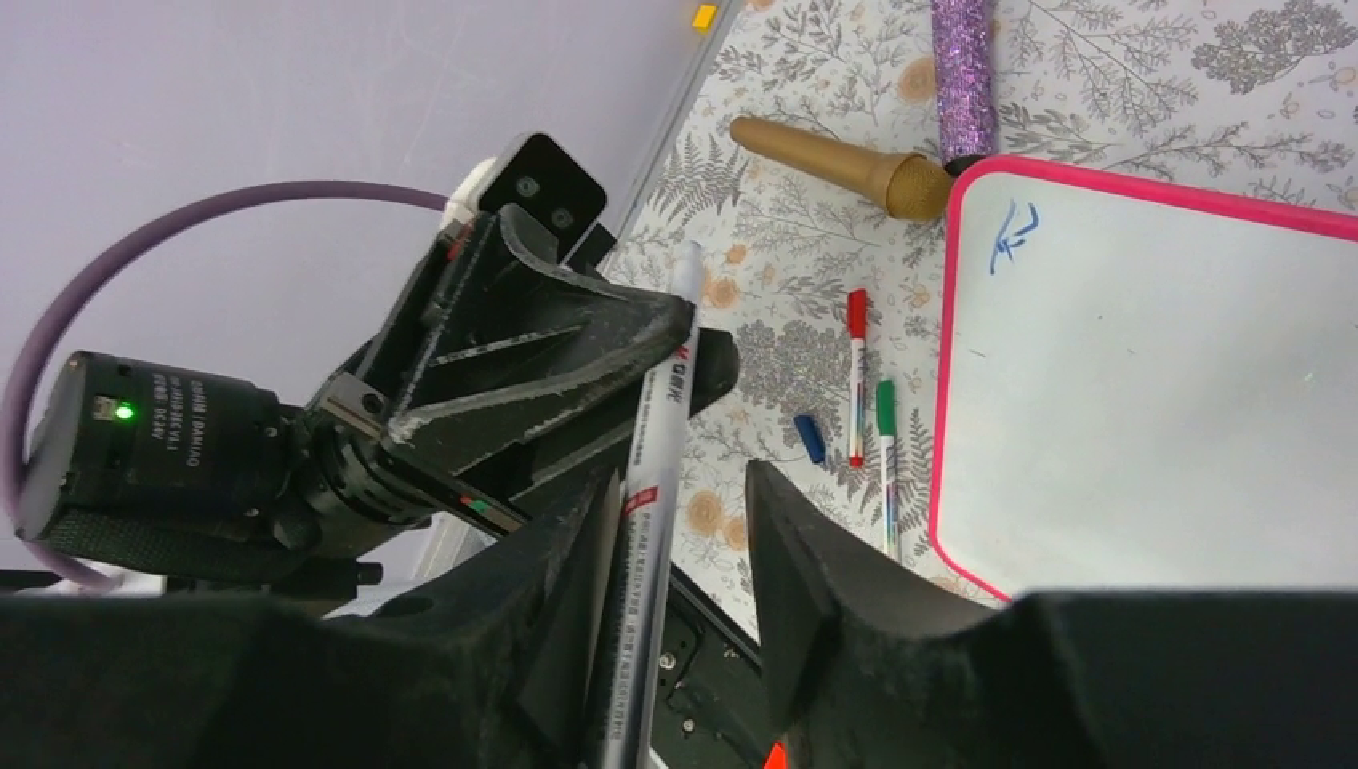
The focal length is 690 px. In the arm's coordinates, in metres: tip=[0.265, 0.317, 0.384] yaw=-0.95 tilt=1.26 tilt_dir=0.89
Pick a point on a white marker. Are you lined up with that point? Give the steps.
White marker: pixel (666, 388)
Where the gripper would land, going straight down: (1043, 546)
Error right in the image ≈ 0.007 m, ignoring height (the point only appears left of the landing spot because of the viewpoint)
Error up in the image ≈ 0.016 m
Image right, in the arm's axes = (cos(yaw), sin(yaw)) = (cos(-0.95), sin(-0.95)) = (0.582, -0.813)
Image up, in the arm's axes = (-sin(yaw), cos(yaw)) = (0.813, 0.582)
Move = error right × image right + error up × image up = 0.007 × (0.582, -0.813) + 0.016 × (0.813, 0.582) = (0.017, 0.004) m
Goal = tip + move = (0.265, 0.317) + (0.017, 0.004) = (0.282, 0.321) m
Distance to move = √(0.017² + 0.004²) = 0.017 m
Lined up (within 0.02 m)? 0.017 < 0.02, so yes
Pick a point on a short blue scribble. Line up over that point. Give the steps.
Short blue scribble: pixel (1006, 241)
Where the gripper would land, going straight down: (1043, 546)
Error right in the image ≈ 0.031 m, ignoring height (the point only appears left of the landing spot because of the viewpoint)
Error up in the image ≈ 0.123 m
Image right, in the arm's axes = (cos(yaw), sin(yaw)) = (cos(-0.95), sin(-0.95)) = (0.582, -0.813)
Image up, in the arm's axes = (-sin(yaw), cos(yaw)) = (0.813, 0.582)
Move = error right × image right + error up × image up = 0.031 × (0.582, -0.813) + 0.123 × (0.813, 0.582) = (0.118, 0.046) m
Goal = tip + move = (0.265, 0.317) + (0.118, 0.046) = (0.383, 0.363) m
Distance to move = √(0.118² + 0.046²) = 0.127 m
Lined up before moving (within 0.02 m)? 0.127 ≥ 0.02, so no
